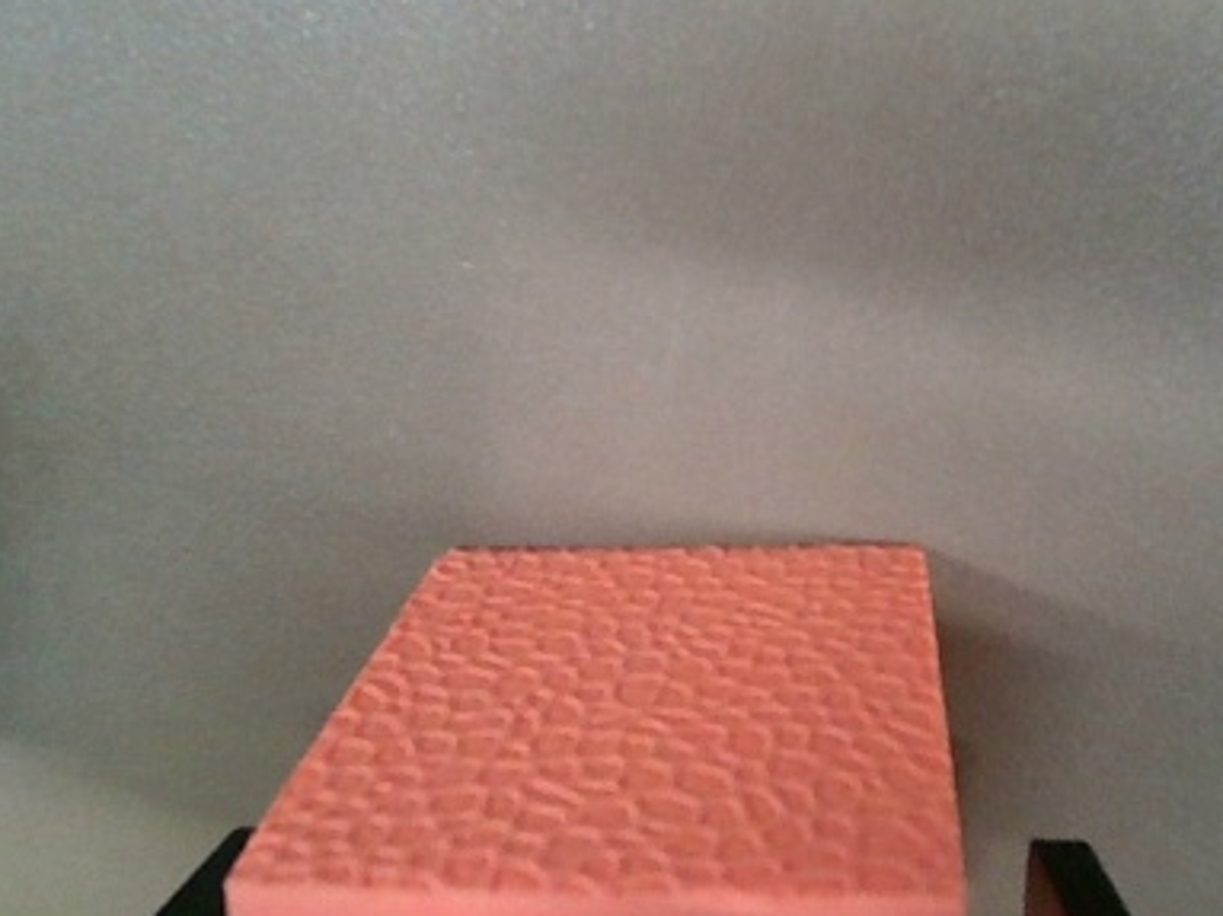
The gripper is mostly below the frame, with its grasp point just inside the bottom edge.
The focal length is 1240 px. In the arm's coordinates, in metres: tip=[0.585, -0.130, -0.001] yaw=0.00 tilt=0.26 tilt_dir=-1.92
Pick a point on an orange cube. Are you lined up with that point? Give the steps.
Orange cube: pixel (640, 770)
Going straight down, the gripper lands at: (669, 871)
Error right in the image ~ 0.005 m (as if seen from straight overhead; perspective puts the point's pixel left of the landing spot)
Error up in the image ~ 0.047 m
Image right, in the arm's axes = (cos(yaw), sin(yaw)) = (cos(0.00), sin(0.00)) = (1.000, 0.000)
Image up, in the arm's axes = (-sin(yaw), cos(yaw)) = (0.000, 1.000)
Move = error right * image right + error up * image up = 0.005 * (1.000, 0.000) + 0.047 * (0.000, 1.000) = (0.005, 0.047) m
Goal = tip + move = (0.585, -0.130) + (0.005, 0.047) = (0.590, -0.083) m
Length of the move = sqrt(0.005**2 + 0.047**2) = 0.047 m
Lined up (within 0.02 m)? 0.047 >= 0.02, so no
